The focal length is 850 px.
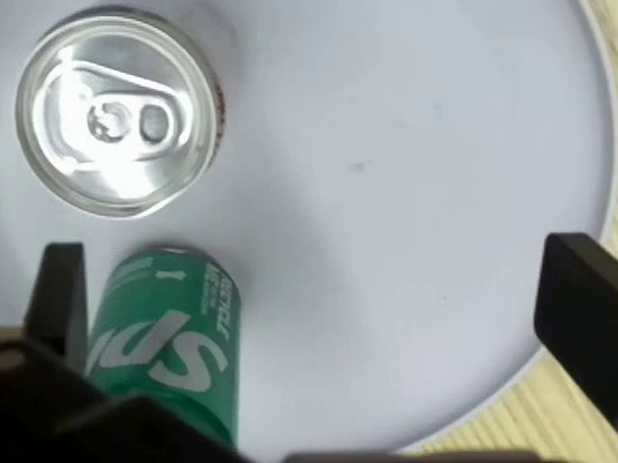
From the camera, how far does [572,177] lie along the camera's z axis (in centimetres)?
33.3

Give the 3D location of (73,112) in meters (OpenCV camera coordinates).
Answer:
(-0.060, -0.030, 0.209)

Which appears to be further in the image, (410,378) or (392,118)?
(410,378)

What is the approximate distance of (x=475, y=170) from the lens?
0.333m

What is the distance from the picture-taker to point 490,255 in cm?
34.6

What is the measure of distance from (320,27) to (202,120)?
0.109 m

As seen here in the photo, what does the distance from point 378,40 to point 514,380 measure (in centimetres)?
14.7

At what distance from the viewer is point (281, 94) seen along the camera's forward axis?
0.316 meters

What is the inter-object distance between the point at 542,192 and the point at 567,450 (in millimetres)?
120

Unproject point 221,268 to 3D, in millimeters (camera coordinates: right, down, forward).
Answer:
(-35, 15, 337)

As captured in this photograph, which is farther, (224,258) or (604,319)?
(224,258)

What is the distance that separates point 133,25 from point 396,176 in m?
0.151

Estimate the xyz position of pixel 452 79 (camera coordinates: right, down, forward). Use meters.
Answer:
(0.050, -0.055, 0.318)

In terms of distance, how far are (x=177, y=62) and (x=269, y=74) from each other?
10.7cm

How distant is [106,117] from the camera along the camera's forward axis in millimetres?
210

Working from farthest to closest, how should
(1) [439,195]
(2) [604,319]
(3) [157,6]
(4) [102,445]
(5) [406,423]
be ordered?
(5) [406,423] → (1) [439,195] → (3) [157,6] → (2) [604,319] → (4) [102,445]

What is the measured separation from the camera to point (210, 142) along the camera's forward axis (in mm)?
215

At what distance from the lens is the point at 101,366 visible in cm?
27.2

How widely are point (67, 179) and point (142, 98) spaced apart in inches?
1.22

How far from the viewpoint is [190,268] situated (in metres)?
0.323

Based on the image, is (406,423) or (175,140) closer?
(175,140)

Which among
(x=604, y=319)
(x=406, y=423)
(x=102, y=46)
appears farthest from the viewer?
(x=406, y=423)

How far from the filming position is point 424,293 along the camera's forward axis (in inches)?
13.81
